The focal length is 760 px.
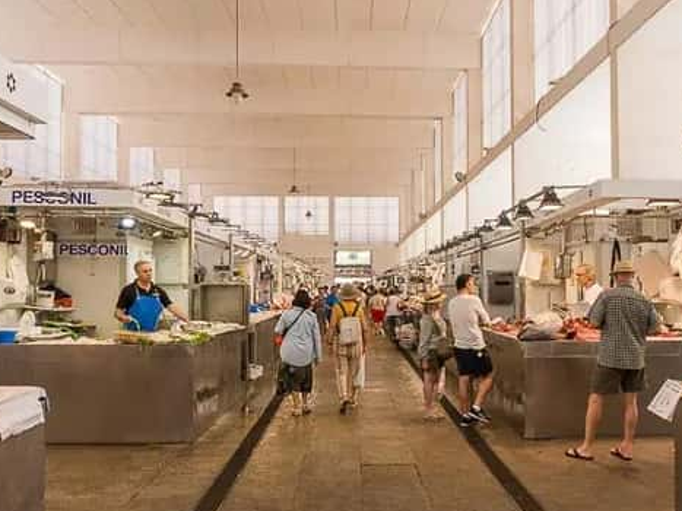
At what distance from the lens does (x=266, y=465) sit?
6.58m

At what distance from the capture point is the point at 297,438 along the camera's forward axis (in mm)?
7749

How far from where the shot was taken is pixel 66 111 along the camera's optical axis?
16.9 m

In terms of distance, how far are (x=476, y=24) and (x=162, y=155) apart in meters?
15.3

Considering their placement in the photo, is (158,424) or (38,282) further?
(38,282)

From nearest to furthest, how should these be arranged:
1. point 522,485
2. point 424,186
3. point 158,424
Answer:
point 522,485
point 158,424
point 424,186

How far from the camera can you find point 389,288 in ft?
88.4

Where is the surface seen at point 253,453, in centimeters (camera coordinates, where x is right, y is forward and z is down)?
(-81, 705, 184)

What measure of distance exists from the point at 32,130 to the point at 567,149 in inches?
342

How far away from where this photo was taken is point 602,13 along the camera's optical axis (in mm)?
9201

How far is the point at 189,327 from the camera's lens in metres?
8.44

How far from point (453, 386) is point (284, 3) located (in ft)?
22.6

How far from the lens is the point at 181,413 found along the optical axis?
23.9 feet

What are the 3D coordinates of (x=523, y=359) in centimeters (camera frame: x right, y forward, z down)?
(183, 747, 105)

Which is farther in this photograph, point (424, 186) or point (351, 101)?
point (424, 186)

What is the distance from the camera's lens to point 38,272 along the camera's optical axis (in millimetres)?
10160

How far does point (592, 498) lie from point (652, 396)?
253 centimetres

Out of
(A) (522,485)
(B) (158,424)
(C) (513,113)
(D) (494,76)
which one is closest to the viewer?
(A) (522,485)

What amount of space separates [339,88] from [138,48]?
4872mm

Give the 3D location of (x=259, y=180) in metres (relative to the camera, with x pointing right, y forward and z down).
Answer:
(-3.23, 30.49, -2.99)

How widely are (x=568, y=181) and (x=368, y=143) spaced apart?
10.9 metres

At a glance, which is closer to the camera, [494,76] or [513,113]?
[513,113]

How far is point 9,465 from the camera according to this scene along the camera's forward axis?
3299 millimetres
